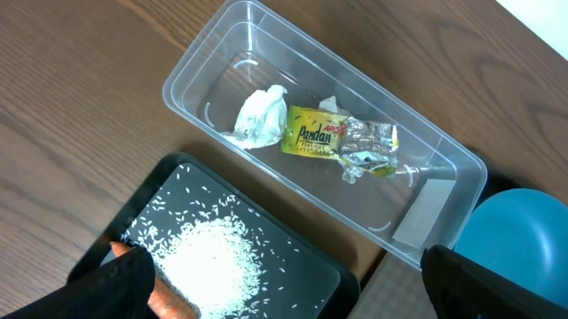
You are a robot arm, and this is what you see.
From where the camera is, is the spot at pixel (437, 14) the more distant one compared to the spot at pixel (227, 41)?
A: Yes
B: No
A

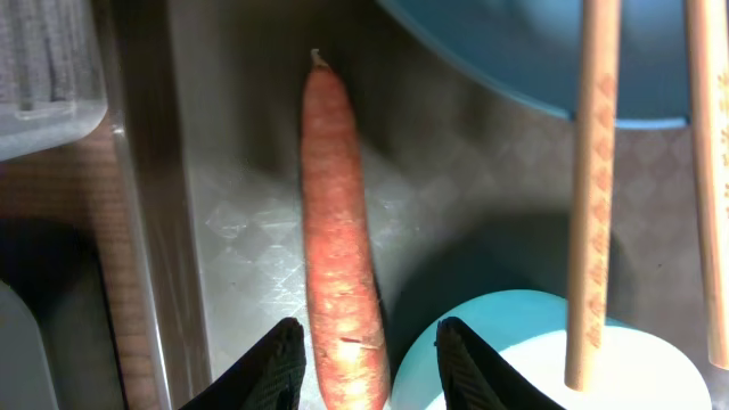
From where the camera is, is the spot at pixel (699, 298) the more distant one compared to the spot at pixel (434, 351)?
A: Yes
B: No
A

